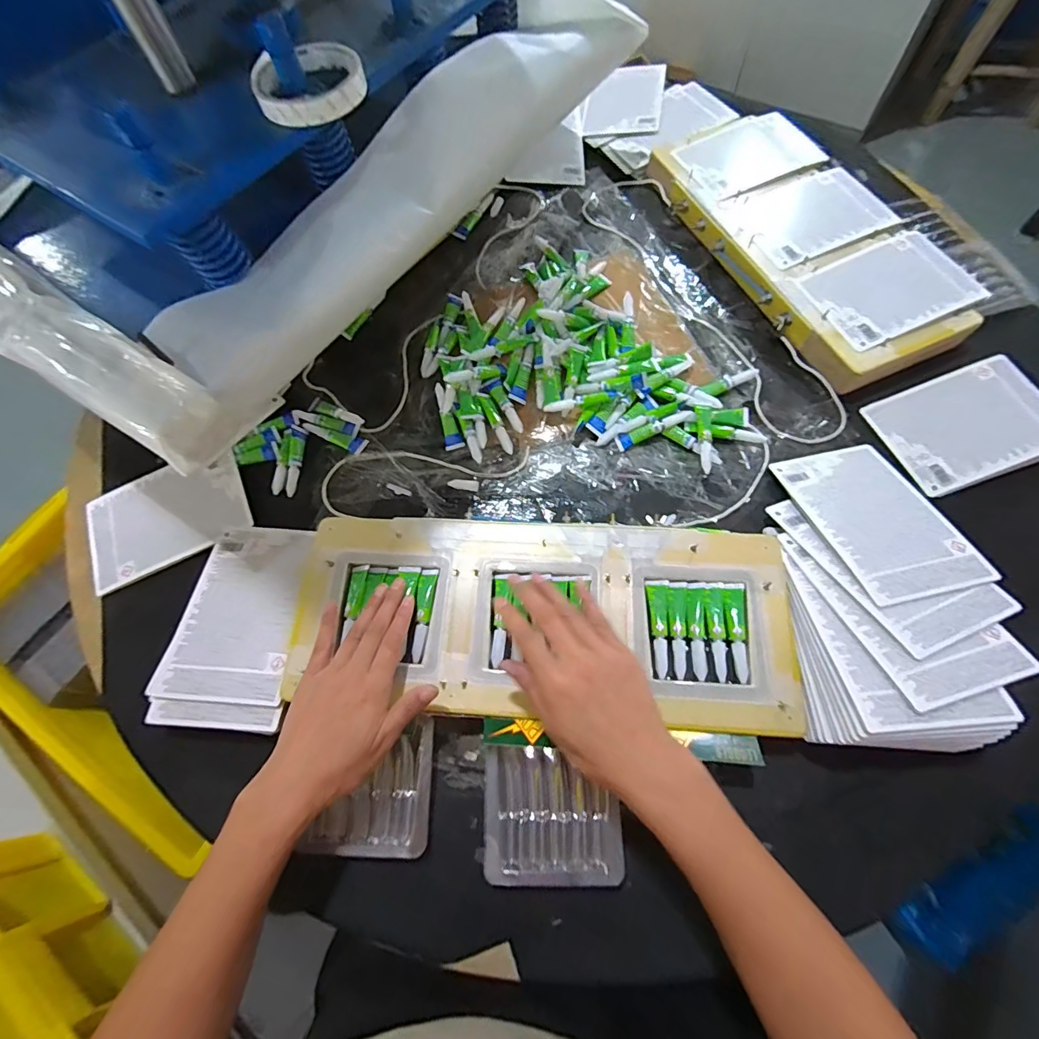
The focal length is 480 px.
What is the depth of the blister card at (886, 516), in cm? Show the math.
Endpoints: (770, 468), (1000, 578)
Actual size ≈ 23.7 cm
Apparent size = √((1000 - 770)² + (578 - 468)²) = 255 px
Distance from the camera = focal length · actual size / apparent size = 480 · 23.7 / 255 = 44.6 cm
